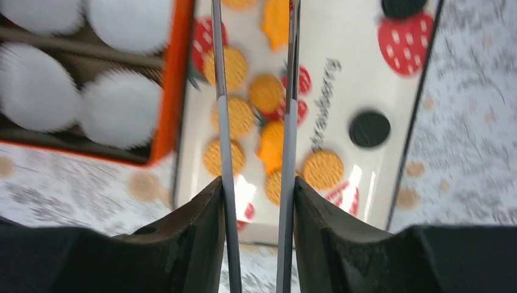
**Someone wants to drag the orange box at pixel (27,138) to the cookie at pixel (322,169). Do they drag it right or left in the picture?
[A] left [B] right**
[B]

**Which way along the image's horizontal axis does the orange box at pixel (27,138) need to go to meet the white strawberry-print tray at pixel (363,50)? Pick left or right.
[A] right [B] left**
[A]

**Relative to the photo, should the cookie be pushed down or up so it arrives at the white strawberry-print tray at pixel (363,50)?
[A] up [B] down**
[A]

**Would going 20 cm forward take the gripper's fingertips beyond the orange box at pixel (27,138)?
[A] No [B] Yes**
[B]

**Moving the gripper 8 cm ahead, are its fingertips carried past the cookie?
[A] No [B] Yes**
[A]

